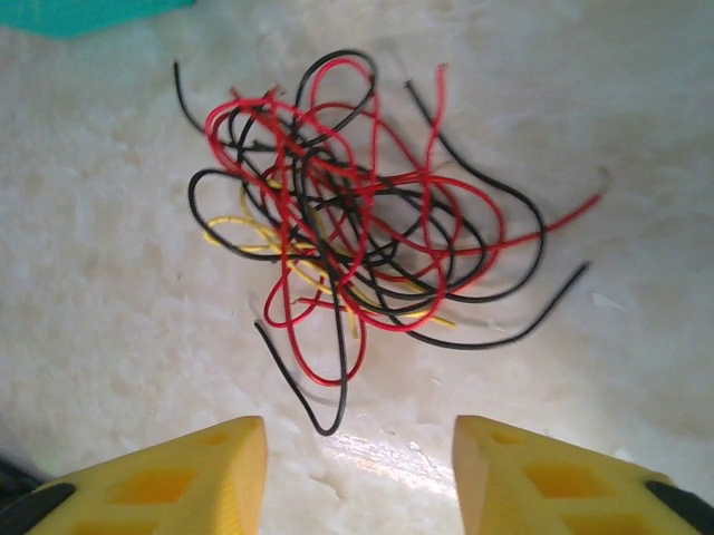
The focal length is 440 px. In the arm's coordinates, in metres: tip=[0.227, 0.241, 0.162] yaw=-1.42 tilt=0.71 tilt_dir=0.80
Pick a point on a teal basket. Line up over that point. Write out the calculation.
Teal basket: at (48, 17)
Spot straight below the gripper: (493, 364)
Error right in the picture ≈ -0.338 m
Error up in the picture ≈ 0.274 m
Picture right, in the arm's axes = (cos(yaw), sin(yaw)) = (cos(-1.42), sin(-1.42)) = (0.150, -0.989)
Picture up, in the arm's axes = (-sin(yaw), cos(yaw)) = (0.989, 0.150)
Move = error right * picture right + error up * picture up = -0.338 * (0.150, -0.989) + 0.274 * (0.989, 0.150) = (0.220, 0.375) m
Goal = tip + move = (0.227, 0.241) + (0.220, 0.375) = (0.447, 0.616) m
Distance to move = sqrt(0.220^2 + 0.375^2) = 0.435 m
Lined up before moving (within 0.02 m)? 0.435 >= 0.02, so no
